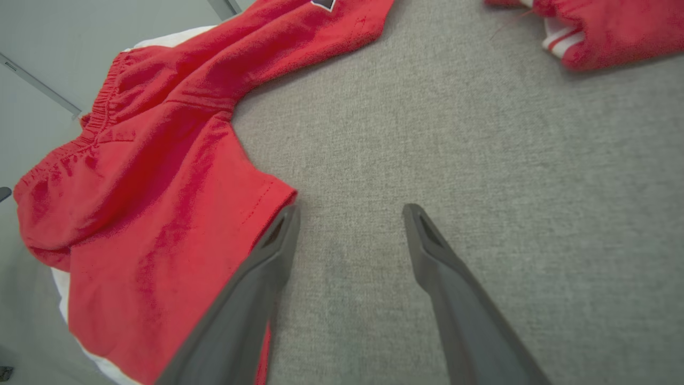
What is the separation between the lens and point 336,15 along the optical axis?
0.17m

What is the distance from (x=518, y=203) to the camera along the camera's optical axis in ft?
0.31

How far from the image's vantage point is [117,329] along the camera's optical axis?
139 millimetres

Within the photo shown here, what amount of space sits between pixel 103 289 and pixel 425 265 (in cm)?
18.3

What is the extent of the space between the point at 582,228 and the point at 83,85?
1413 mm

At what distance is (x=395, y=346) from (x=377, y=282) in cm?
2.4

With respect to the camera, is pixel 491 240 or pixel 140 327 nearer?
pixel 491 240

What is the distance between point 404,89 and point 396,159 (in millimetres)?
41

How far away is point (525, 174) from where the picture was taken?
0.321 feet

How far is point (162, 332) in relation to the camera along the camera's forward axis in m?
0.13

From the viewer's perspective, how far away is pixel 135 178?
0.17 metres

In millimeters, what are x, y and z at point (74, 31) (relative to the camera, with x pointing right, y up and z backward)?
(-815, 491, -755)

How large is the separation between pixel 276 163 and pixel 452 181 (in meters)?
0.09

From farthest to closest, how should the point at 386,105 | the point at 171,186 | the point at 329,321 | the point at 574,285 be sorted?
the point at 171,186 → the point at 386,105 → the point at 329,321 → the point at 574,285

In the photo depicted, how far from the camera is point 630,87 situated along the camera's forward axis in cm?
9.5

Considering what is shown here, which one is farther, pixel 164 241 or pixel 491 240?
pixel 164 241

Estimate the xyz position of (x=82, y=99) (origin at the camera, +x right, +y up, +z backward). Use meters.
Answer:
(-1.033, 0.370, -1.012)

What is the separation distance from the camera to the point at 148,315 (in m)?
0.14

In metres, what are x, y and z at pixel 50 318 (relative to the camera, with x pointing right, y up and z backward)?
(-0.253, -0.110, -0.215)

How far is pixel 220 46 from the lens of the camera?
7.86 inches

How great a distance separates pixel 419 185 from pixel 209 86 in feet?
0.49

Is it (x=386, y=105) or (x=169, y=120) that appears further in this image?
(x=169, y=120)

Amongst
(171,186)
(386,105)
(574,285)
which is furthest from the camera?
(171,186)
